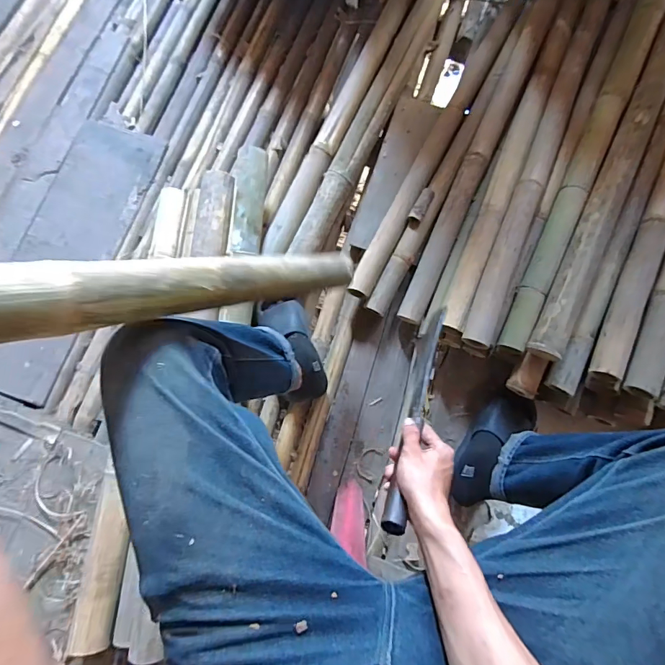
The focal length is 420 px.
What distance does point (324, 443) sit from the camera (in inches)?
38.80

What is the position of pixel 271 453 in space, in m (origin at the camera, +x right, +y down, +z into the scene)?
(-0.072, 0.148, 0.528)

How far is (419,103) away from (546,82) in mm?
315

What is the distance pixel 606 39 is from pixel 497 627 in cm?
130.1

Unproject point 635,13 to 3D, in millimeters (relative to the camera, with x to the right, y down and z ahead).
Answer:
(755, -795, 955)

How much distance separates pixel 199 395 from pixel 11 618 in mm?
231

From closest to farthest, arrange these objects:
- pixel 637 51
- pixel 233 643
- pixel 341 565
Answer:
pixel 233 643 < pixel 341 565 < pixel 637 51

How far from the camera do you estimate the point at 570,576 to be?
0.430m

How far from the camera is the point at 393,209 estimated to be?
0.987 metres

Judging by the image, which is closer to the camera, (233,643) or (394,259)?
(233,643)

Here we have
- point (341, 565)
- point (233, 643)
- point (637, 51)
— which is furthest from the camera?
point (637, 51)

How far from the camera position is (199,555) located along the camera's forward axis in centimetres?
44.1

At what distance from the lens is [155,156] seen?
114.4 centimetres

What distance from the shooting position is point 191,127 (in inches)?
46.14

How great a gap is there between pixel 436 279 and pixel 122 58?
43.89 inches

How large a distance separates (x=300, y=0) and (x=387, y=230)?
0.816 m

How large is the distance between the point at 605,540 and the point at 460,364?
1.952 feet

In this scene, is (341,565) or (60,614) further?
(60,614)

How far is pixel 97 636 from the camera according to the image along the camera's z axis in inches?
34.51

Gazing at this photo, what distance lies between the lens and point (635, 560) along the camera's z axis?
1.322ft

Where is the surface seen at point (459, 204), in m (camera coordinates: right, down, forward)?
(0.307, -0.306, 0.966)

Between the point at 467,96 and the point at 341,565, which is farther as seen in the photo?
the point at 467,96

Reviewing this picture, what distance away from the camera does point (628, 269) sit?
839 mm
